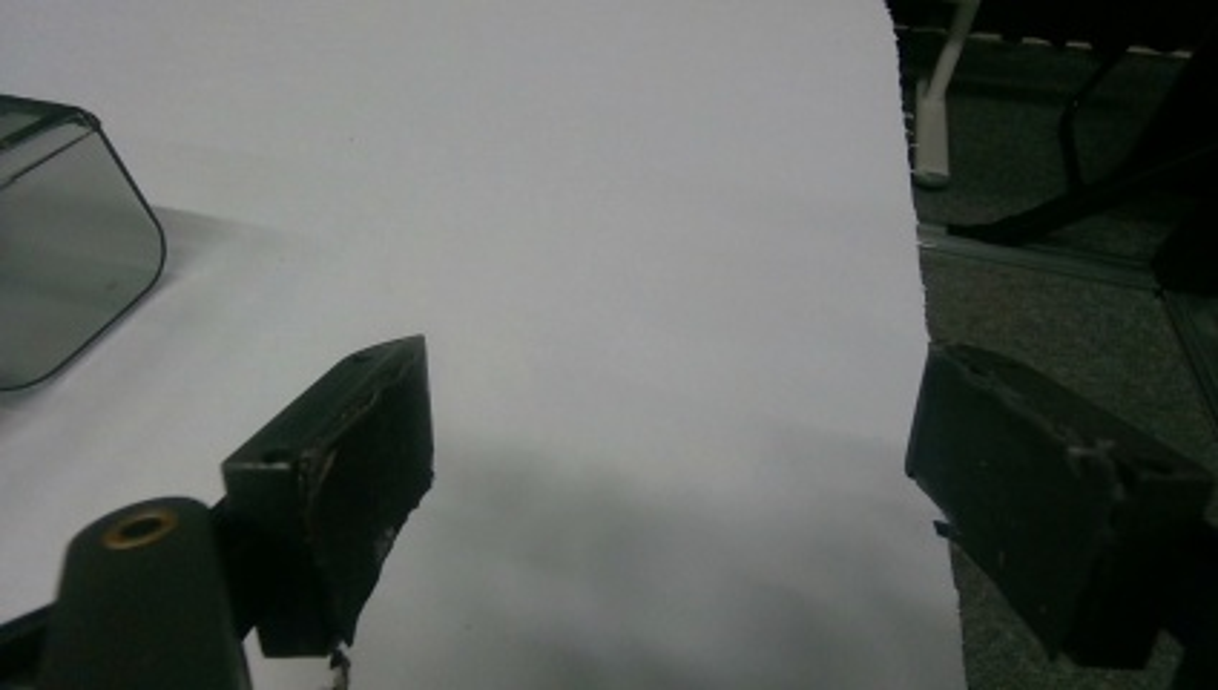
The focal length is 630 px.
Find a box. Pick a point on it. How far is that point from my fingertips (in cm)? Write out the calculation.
Where the fingertips would meet: at (656, 392), depth ≈ 11.2 cm
Box: at (67, 260), depth ≈ 15.5 cm
Forward = object depth − fingertip depth = 15.5 − 11.2 = 4.3 cm
Right of the fingertips ≈ -14.4 cm
Down from the fingertips ≈ -3.0 cm
Straight-line distance = √(forward² + right² + down²) = √(4.3² + (-14.4)² + (-3.0)²) = 15.3 cm
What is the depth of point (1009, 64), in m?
1.727
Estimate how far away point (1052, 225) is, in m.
1.168
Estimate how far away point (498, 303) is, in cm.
17.9
